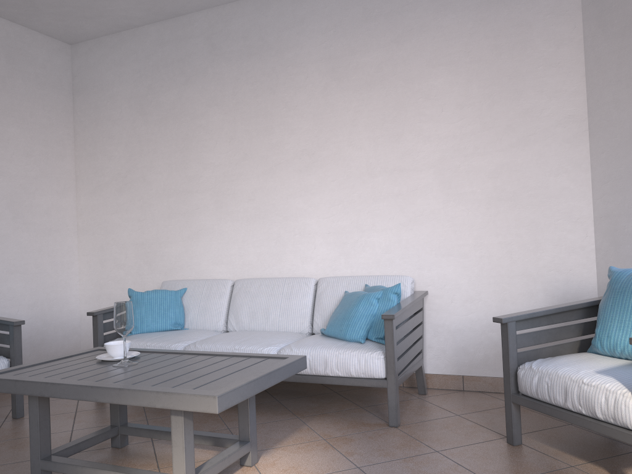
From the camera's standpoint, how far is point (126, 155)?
15.4ft

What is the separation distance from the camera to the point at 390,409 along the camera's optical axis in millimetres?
2888

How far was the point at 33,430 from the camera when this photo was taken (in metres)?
2.34

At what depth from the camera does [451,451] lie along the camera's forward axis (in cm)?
251

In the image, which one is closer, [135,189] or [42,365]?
[42,365]

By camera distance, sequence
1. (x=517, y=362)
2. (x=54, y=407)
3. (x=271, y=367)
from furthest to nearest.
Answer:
1. (x=54, y=407)
2. (x=517, y=362)
3. (x=271, y=367)

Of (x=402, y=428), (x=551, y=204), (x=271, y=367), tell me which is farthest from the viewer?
(x=551, y=204)

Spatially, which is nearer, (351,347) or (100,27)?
(351,347)

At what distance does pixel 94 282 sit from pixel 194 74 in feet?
6.61

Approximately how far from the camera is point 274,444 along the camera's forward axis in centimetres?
271

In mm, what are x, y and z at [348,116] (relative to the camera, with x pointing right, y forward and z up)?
(228, 3859, 846)

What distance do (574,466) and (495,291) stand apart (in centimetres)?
132

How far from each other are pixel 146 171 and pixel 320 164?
1.59 metres

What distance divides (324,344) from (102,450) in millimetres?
1273

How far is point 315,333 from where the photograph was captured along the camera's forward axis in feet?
11.9

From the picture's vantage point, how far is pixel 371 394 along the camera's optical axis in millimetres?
3538

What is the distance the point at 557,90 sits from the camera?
331 centimetres

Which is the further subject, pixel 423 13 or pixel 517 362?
pixel 423 13

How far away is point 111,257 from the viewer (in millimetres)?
4750

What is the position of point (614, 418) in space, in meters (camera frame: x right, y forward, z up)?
(1.11, 2.03, -0.67)

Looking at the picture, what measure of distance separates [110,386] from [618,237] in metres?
2.73

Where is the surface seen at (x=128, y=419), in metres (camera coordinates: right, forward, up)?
(-1.11, 3.23, -1.08)

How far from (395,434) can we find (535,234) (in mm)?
1507
